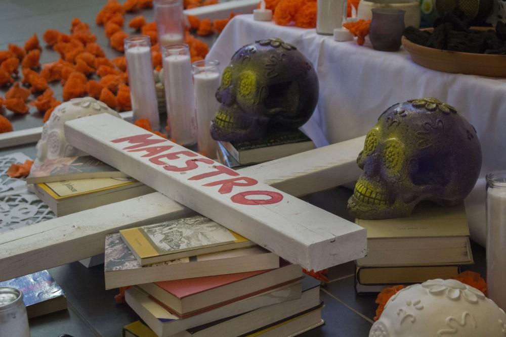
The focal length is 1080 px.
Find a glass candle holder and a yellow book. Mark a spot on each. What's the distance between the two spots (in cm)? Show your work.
Glass candle holder: at (179, 94), depth ≈ 200.5 cm
Yellow book: at (180, 240), depth ≈ 136.5 cm
Difference across the image ≈ 23.3 cm
Depth difference = 200.5 - 136.5 = 64.0 cm
Straight-line distance = sqrt(difference across the image^2 + depth difference^2) = sqrt(23.3^2 + 64.0^2) = 68.1 cm
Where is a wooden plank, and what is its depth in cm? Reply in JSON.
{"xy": [222, 193], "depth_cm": 143.3}
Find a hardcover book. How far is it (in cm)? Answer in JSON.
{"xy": [180, 268], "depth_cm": 132.8}
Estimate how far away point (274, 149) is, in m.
1.722
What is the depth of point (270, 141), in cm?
173.5
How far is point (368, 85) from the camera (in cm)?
176.7
